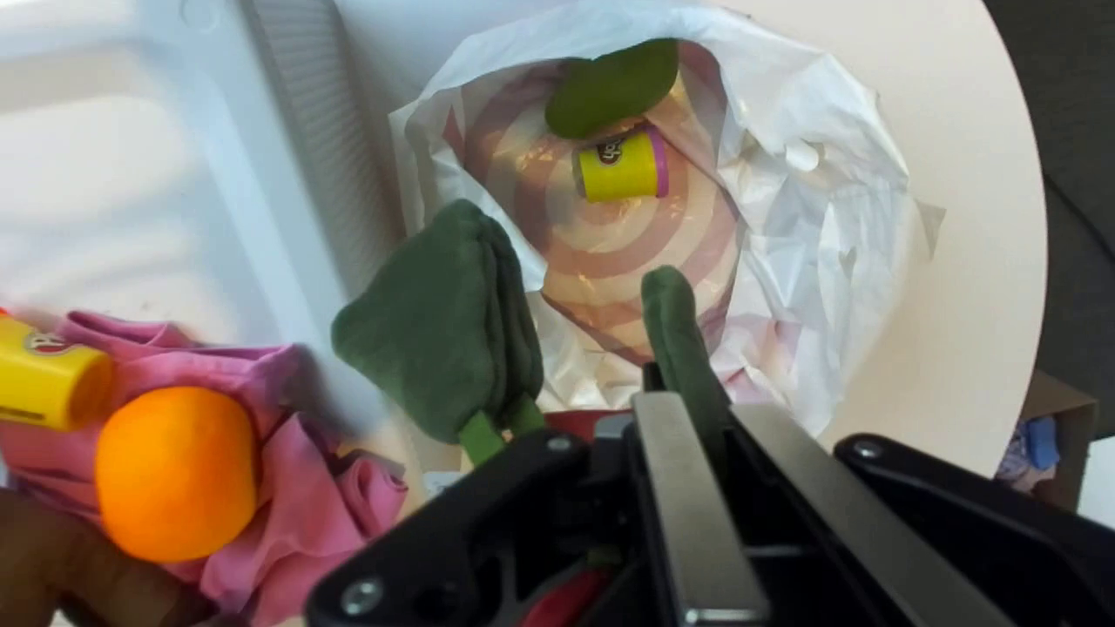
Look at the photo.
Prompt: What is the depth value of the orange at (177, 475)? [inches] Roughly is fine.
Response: 10 in.

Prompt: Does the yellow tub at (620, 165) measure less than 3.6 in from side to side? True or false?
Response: True.

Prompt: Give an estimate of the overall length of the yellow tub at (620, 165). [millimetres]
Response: 62 mm.

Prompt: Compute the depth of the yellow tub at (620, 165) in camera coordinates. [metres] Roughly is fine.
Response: 0.42 m.

